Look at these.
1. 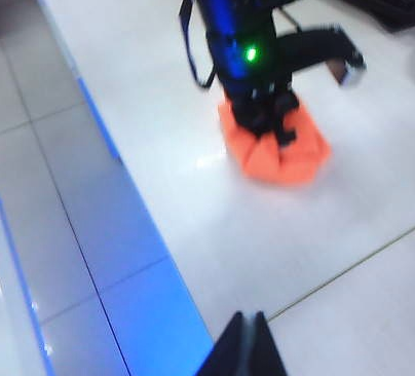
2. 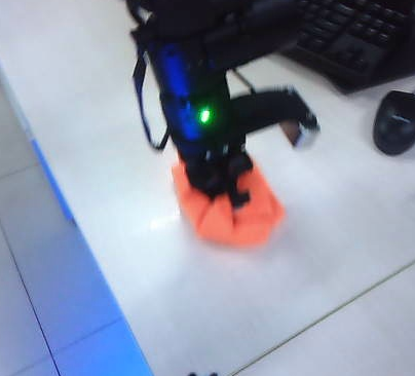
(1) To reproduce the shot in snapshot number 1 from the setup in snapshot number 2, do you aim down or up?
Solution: Down.
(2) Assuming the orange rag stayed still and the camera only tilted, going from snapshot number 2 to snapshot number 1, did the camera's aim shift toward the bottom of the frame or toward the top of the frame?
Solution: Toward the bottom of the frame.
